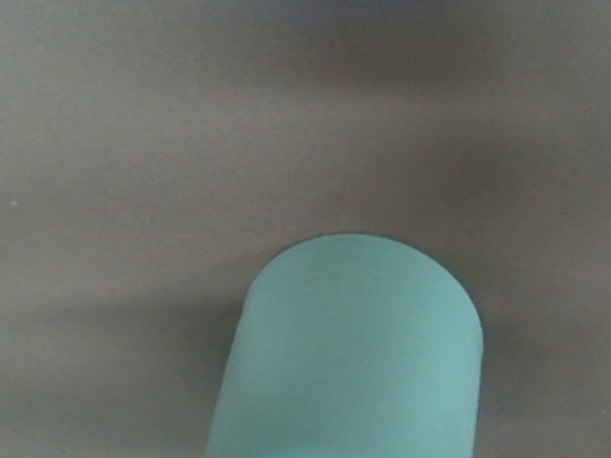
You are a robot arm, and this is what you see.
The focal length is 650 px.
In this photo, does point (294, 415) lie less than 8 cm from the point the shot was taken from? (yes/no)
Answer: no
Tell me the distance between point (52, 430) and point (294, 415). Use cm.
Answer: About 14.1 cm.
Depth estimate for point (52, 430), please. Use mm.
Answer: The camera is 237 mm from point (52, 430).
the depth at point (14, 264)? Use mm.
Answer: I'd estimate 210 mm.
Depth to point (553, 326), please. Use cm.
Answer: Somewhere near 18.8 cm.
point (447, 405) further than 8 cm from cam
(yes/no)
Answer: yes
